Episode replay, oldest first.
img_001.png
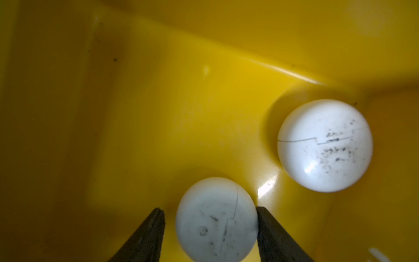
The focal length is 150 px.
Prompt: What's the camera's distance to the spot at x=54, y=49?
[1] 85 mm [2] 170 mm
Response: 1

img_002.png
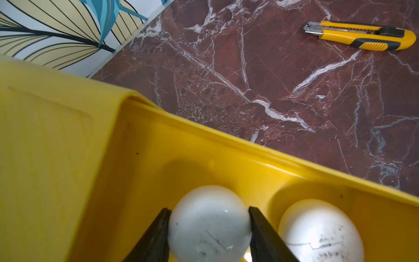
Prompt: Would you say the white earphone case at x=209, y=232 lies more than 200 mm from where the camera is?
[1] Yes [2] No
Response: 2

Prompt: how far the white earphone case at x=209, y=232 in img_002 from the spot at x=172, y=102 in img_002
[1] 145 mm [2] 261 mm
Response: 2

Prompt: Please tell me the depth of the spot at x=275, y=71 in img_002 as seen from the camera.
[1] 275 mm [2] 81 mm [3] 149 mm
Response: 1

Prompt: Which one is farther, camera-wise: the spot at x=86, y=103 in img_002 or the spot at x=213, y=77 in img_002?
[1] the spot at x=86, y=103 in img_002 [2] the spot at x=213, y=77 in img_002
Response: 2

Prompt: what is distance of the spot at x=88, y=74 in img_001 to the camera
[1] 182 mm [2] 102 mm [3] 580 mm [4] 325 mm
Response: 2

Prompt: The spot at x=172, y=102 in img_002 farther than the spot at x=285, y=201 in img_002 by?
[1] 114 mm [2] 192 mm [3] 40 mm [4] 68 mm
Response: 2

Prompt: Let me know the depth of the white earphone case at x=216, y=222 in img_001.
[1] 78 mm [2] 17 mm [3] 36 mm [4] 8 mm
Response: 1

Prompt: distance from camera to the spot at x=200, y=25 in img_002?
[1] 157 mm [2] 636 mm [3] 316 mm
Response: 3

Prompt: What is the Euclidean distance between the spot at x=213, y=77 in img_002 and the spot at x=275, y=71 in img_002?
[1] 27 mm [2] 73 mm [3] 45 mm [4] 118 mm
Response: 4

